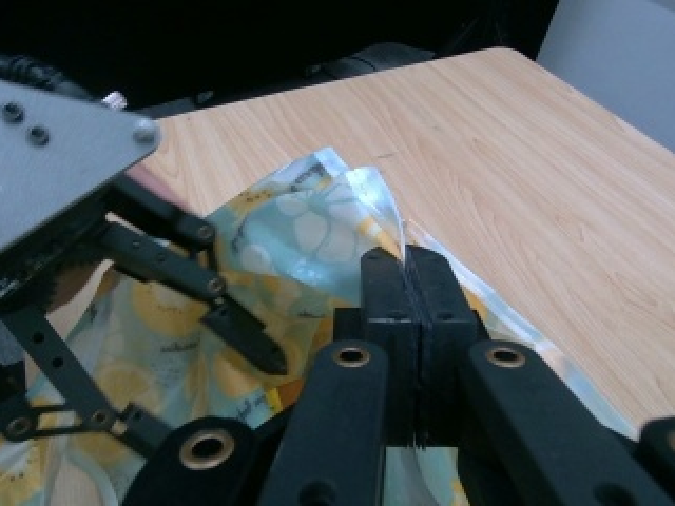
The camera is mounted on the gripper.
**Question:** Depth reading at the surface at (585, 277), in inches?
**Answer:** 13.7 in

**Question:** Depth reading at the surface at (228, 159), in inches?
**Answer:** 17.2 in

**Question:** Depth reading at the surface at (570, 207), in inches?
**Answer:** 15.8 in

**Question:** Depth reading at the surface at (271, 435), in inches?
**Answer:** 2.5 in

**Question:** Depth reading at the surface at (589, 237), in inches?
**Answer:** 14.9 in

